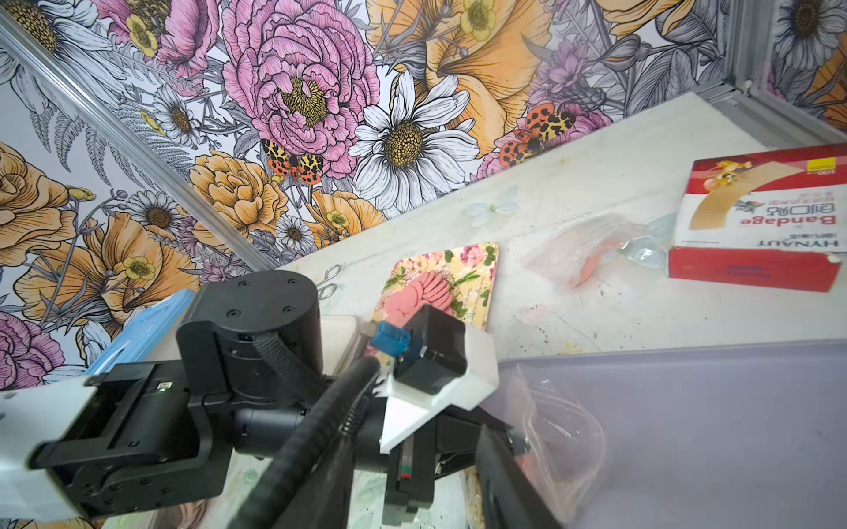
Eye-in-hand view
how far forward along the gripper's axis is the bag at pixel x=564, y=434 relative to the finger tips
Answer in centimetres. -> 12.2 centimetres
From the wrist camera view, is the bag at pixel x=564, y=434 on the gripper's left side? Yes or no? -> no
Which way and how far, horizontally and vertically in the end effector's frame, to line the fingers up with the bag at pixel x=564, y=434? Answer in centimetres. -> right: 13.5 centimetres, down: 15.5 centimetres
